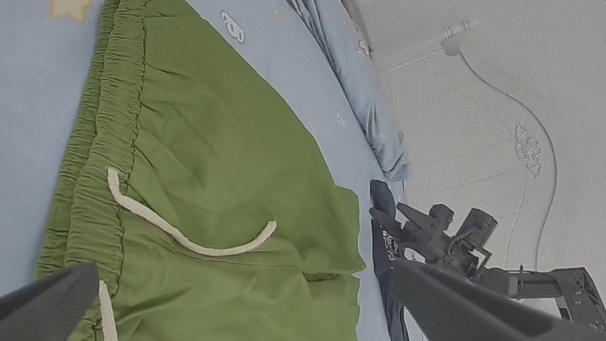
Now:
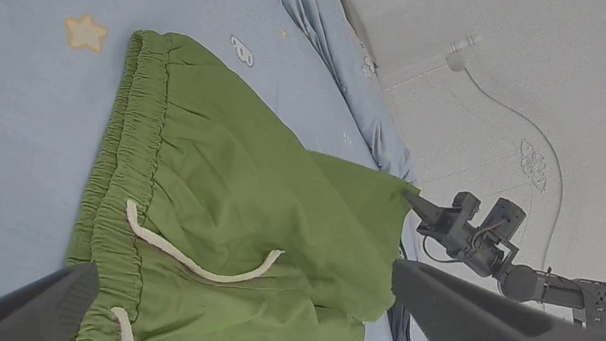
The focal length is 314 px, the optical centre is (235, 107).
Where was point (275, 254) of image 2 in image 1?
[269, 229]
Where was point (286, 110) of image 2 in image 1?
[278, 88]
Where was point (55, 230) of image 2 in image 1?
[34, 199]
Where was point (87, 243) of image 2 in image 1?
[66, 214]
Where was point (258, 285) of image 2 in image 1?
[249, 259]
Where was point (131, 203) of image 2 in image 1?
[112, 171]
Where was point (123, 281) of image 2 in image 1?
[103, 253]
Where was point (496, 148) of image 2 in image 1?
[490, 132]
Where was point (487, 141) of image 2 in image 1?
[482, 125]
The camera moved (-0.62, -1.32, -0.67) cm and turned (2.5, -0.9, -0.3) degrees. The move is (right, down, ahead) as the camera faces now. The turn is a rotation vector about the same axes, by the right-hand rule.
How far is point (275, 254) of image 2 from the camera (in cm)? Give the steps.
Match in image 1: (269, 229)
Lens distortion: too large to triangulate
Depth ≈ 27.4 cm
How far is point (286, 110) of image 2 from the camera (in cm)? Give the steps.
Match in image 1: (278, 88)
Lens distortion: small
With the camera's turn undone = (278, 88) rotated by (-2.5, 0.9, 0.3) degrees = (283, 102)
Parallax in y = 102 - 110 = -8 px, too small to triangulate
Depth ≈ 48.3 cm
